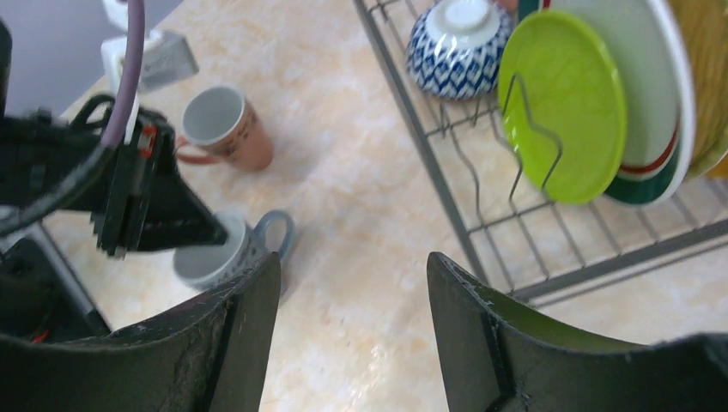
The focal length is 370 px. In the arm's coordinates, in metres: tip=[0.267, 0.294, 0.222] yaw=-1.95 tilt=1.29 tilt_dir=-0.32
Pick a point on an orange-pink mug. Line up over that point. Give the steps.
Orange-pink mug: pixel (208, 119)
Spot straight below the gripper: (406, 322)
Error right in the image ~ -0.189 m
Error up in the image ~ 0.199 m
Image right, in the arm's axes = (cos(yaw), sin(yaw)) = (cos(-1.95), sin(-1.95)) = (-0.370, -0.929)
Image up, in the arm's axes = (-sin(yaw), cos(yaw)) = (0.929, -0.370)
Move = error right * image right + error up * image up = -0.189 * (-0.370, -0.929) + 0.199 * (0.929, -0.370) = (0.255, 0.102) m
Target = tip + move = (0.267, 0.294) + (0.255, 0.102) = (0.522, 0.396) m
Length of the move = sqrt(0.255**2 + 0.102**2) = 0.275 m
Lined up already (within 0.02 m)? 0.275 >= 0.02, so no
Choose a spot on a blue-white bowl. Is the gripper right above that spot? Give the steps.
Blue-white bowl: pixel (464, 27)
Spot straight below the gripper: (406, 322)
Error right in the image ~ 0.075 m
Error up in the image ~ 0.245 m
Image right, in the arm's axes = (cos(yaw), sin(yaw)) = (cos(-1.95), sin(-1.95)) = (-0.370, -0.929)
Image up, in the arm's axes = (-sin(yaw), cos(yaw)) = (0.929, -0.370)
Move = error right * image right + error up * image up = 0.075 * (-0.370, -0.929) + 0.245 * (0.929, -0.370) = (0.200, -0.160) m
Target = tip + move = (0.267, 0.294) + (0.200, -0.160) = (0.467, 0.134) m
Length of the move = sqrt(0.200**2 + (-0.160)**2) = 0.256 m
Lined up (within 0.02 m)? 0.256 >= 0.02, so no
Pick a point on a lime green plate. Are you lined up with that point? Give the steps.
Lime green plate: pixel (557, 57)
Spot straight below the gripper: (406, 322)
Error right in the image ~ 0.132 m
Error up in the image ~ 0.168 m
Image right, in the arm's axes = (cos(yaw), sin(yaw)) = (cos(-1.95), sin(-1.95)) = (-0.370, -0.929)
Image up, in the arm's axes = (-sin(yaw), cos(yaw)) = (0.929, -0.370)
Move = error right * image right + error up * image up = 0.132 * (-0.370, -0.929) + 0.168 * (0.929, -0.370) = (0.107, -0.185) m
Target = tip + move = (0.267, 0.294) + (0.107, -0.185) = (0.374, 0.109) m
Length of the move = sqrt(0.107**2 + (-0.185)**2) = 0.214 m
Lined up (within 0.02 m)? 0.214 >= 0.02, so no
